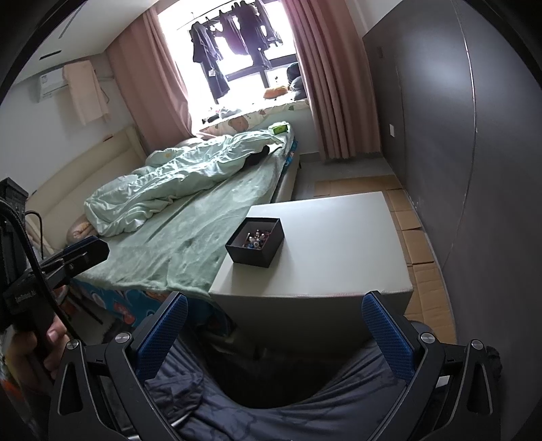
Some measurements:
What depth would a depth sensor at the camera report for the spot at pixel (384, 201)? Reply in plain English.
Judging by eye, the spot at pixel (384, 201) is 527 mm from the camera.

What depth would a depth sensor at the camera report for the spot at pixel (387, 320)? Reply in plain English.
Judging by eye, the spot at pixel (387, 320) is 79 mm from the camera.

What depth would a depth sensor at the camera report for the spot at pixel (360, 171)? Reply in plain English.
Judging by eye, the spot at pixel (360, 171) is 1593 mm from the camera.

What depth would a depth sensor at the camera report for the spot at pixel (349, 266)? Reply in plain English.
Judging by eye, the spot at pixel (349, 266) is 407 mm from the camera.

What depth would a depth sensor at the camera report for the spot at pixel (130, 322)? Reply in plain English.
Judging by eye, the spot at pixel (130, 322) is 766 mm from the camera.

